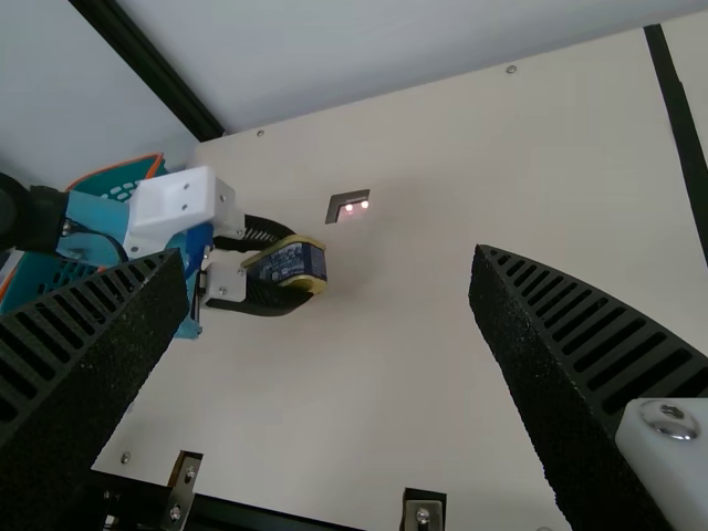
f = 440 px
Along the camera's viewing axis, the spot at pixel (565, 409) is 3.0 inches out.
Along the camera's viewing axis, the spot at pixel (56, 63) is 32.3 inches out.
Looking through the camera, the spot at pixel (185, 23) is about 27.7 inches away.
